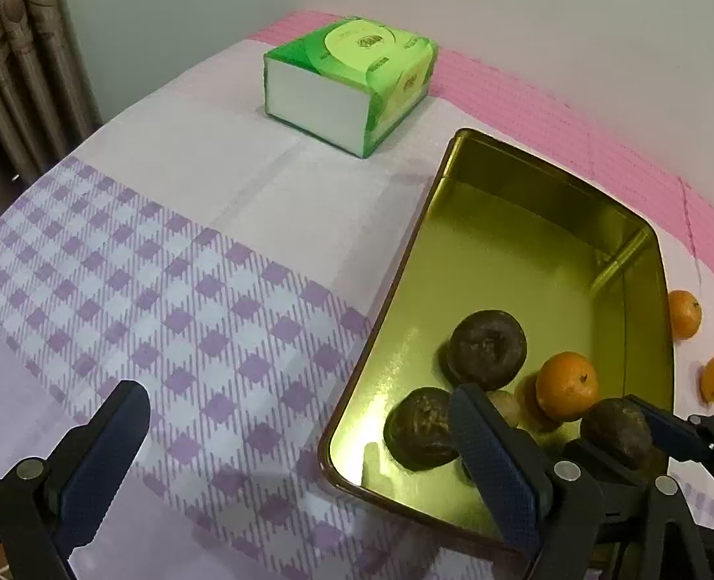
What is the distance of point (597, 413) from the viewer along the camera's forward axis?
159 mm

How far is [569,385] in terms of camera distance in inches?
7.26

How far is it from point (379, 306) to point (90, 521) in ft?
0.586

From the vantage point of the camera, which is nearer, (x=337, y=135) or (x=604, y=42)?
(x=337, y=135)

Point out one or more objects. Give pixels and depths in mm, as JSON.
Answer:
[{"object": "tray", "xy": [491, 211], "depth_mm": 277}, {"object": "held fruit", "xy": [618, 432], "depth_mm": 143}, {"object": "green tissue box", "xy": [351, 84], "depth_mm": 245}]

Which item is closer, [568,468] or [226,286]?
[568,468]

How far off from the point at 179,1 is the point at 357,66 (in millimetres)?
510

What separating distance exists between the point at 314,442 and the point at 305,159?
0.195 m

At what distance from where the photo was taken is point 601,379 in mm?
221

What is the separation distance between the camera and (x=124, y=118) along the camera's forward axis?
0.281m

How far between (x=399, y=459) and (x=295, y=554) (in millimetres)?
66

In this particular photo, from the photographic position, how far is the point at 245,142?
0.917 ft

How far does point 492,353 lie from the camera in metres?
0.190

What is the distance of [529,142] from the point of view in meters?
0.346

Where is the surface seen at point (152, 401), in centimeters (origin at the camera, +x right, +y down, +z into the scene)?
(-9.8, 5.6, 17.2)

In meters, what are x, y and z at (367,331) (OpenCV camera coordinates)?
(0.006, 0.022, 0.212)

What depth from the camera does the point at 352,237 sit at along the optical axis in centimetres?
24.3

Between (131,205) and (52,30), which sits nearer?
(131,205)
